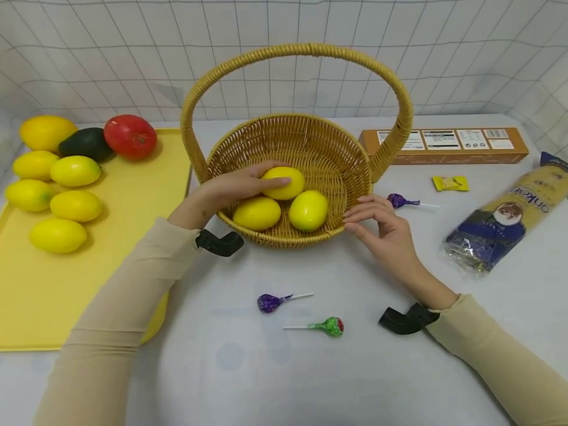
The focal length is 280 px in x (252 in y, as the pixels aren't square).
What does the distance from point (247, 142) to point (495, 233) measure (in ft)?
1.37

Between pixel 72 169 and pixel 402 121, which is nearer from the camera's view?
pixel 402 121

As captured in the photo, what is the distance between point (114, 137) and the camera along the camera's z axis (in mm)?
472

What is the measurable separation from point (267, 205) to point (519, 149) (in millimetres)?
458

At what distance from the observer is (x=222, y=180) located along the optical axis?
1.197 feet

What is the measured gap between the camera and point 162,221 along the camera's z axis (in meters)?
0.33

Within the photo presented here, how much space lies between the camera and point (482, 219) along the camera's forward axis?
43.0cm

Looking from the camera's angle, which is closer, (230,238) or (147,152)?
(230,238)

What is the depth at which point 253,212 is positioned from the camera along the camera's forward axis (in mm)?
409

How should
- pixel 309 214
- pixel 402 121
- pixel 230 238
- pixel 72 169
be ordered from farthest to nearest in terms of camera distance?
pixel 72 169 → pixel 309 214 → pixel 230 238 → pixel 402 121

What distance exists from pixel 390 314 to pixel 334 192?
22.6 cm

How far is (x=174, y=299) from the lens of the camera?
1.335 ft

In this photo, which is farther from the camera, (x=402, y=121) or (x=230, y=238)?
(x=230, y=238)

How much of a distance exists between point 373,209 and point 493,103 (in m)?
0.45

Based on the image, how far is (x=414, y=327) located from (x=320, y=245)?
17.4 cm

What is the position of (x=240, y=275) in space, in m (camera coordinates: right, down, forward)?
(-0.065, 0.104, 0.423)

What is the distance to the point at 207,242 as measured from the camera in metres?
0.36

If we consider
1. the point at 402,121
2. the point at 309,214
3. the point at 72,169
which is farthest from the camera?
the point at 72,169

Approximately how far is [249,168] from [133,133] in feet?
0.78

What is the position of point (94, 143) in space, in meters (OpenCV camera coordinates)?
(-0.336, -0.137, 0.497)

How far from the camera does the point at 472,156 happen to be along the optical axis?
510 millimetres

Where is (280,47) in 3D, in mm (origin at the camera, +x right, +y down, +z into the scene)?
(-3, -147, 228)

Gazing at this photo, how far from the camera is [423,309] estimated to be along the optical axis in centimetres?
36.6
